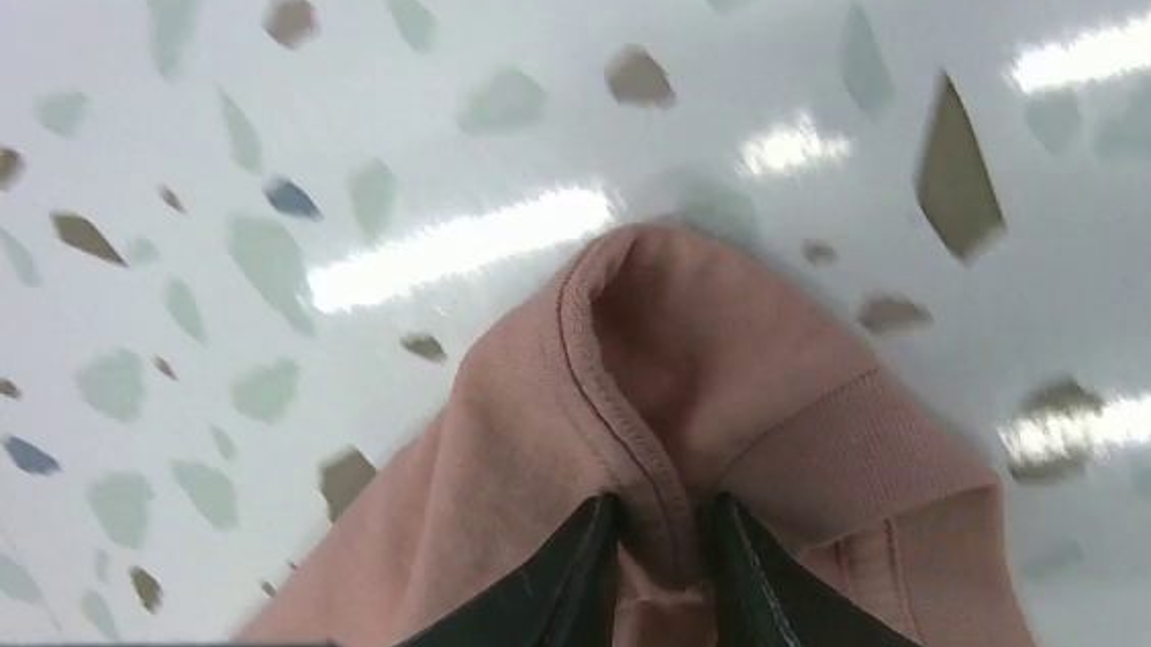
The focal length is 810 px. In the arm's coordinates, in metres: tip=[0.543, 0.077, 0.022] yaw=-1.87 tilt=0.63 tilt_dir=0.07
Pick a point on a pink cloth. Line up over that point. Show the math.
Pink cloth: at (668, 376)
Where the gripper would land: (661, 511)
Error right in the image ≈ 0.001 m
Error up in the image ≈ 0.025 m
Image right, in the arm's axes = (cos(yaw), sin(yaw)) = (cos(-1.87), sin(-1.87)) = (-0.295, -0.956)
Image up, in the arm's axes = (-sin(yaw), cos(yaw)) = (0.956, -0.295)
Move = error right * image right + error up * image up = 0.001 * (-0.295, -0.956) + 0.025 * (0.956, -0.295) = (0.024, -0.008) m
Target = tip + move = (0.543, 0.077) + (0.024, -0.008) = (0.567, 0.069) m
Distance to move = sqrt(0.024^2 + (-0.008)^2) = 0.025 m
Lined up to begin with (within 0.02 m)? 0.025 >= 0.02, so no
